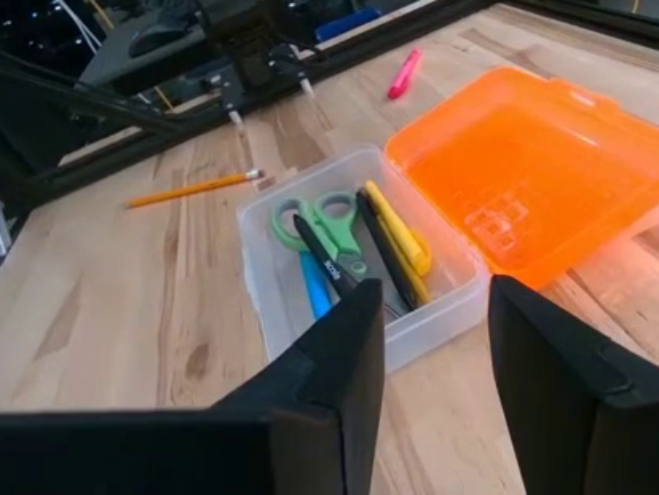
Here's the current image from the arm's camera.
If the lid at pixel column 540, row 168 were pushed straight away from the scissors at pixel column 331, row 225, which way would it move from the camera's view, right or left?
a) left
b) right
b
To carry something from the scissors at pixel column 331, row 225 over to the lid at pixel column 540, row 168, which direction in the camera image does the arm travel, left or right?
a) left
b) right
b
